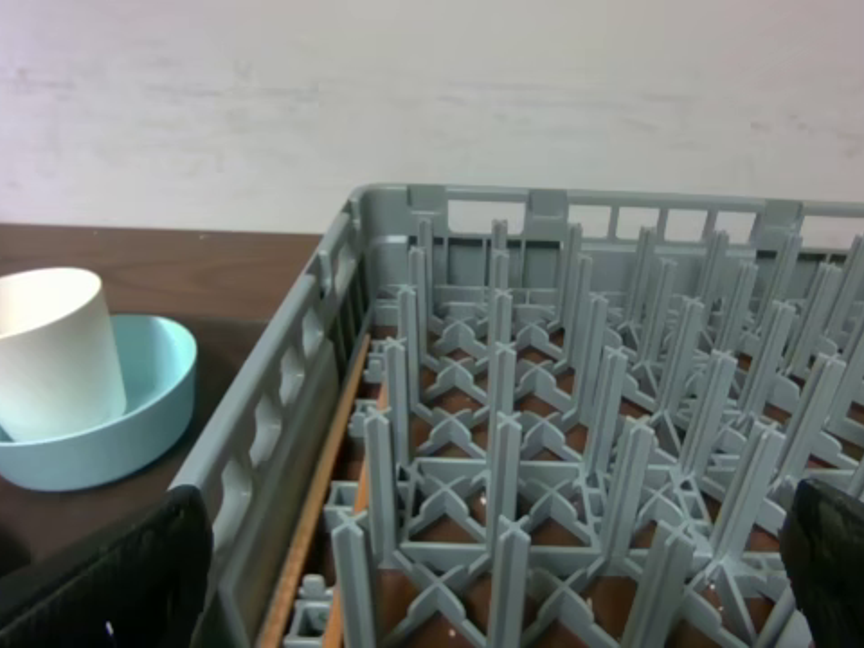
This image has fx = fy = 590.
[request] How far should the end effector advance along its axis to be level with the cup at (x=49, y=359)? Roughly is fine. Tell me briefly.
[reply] Something like 7 inches.
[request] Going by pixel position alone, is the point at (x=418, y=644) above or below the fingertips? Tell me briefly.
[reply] The point at (x=418, y=644) appears below the fingertips in the shot.
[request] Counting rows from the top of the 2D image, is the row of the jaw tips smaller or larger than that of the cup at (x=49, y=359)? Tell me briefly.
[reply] The row number is larger for the jaw tips.
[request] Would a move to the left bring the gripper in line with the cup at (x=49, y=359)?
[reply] Yep.
